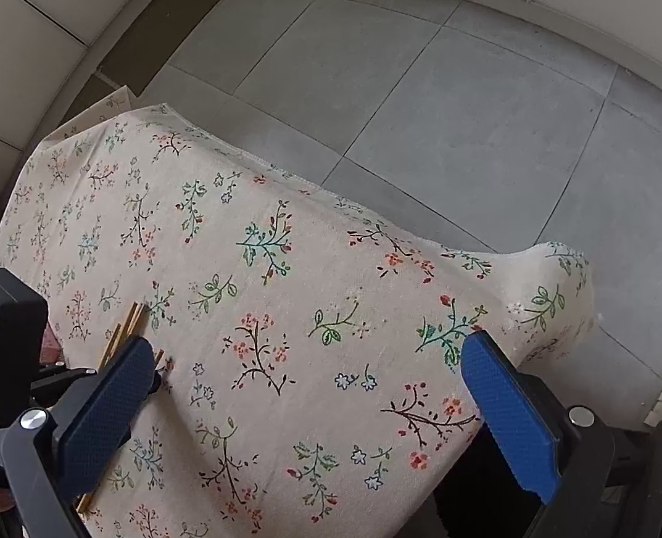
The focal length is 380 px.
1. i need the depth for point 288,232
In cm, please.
Close to 24.9 centimetres.
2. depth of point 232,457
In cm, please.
Point 232,457 sits about 23.1 centimetres away.
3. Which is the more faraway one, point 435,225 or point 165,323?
Looks like point 435,225.
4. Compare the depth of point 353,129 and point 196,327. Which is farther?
Point 353,129 lies farther out.
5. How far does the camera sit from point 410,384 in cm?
Looks like 20.3 centimetres.
